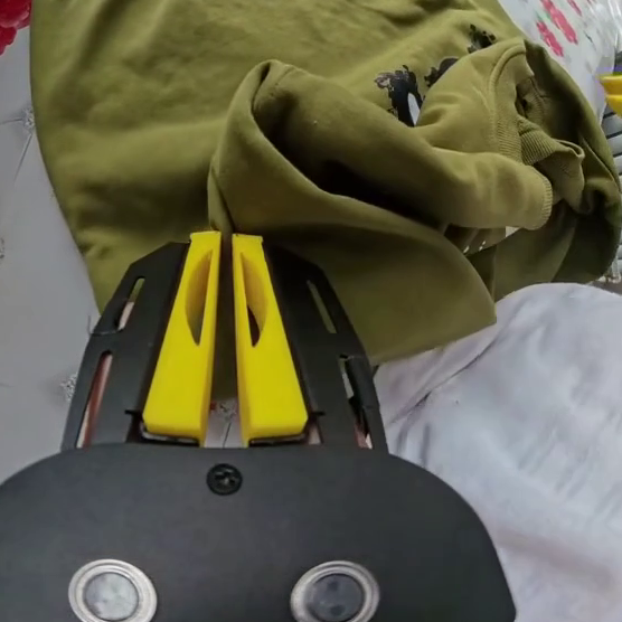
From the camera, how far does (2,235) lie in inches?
5.91

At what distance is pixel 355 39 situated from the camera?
0.206m

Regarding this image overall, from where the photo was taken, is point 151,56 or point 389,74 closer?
point 151,56

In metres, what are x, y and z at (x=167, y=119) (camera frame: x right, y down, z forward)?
(-0.095, -0.130, 0.171)

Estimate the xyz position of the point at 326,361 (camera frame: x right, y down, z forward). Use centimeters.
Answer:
(0.4, 1.3, 8.4)

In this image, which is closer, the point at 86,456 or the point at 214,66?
the point at 86,456

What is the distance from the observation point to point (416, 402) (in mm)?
261

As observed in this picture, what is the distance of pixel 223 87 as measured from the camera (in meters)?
0.181

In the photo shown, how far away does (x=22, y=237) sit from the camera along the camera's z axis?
157 mm

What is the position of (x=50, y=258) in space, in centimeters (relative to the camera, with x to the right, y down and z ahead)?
(-17.9, -2.8, 16.7)

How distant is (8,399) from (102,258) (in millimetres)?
151

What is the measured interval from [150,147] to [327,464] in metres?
0.199

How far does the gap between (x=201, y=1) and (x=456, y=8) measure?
0.934 feet

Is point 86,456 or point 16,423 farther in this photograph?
point 16,423

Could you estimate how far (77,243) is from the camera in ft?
0.513

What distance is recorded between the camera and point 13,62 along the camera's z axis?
0.122 meters

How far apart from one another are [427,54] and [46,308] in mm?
372

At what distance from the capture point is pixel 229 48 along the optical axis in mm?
175

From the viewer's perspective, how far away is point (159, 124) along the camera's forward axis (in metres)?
0.169

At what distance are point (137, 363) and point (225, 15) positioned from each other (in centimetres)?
26.4

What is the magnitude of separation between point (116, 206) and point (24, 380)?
0.514ft
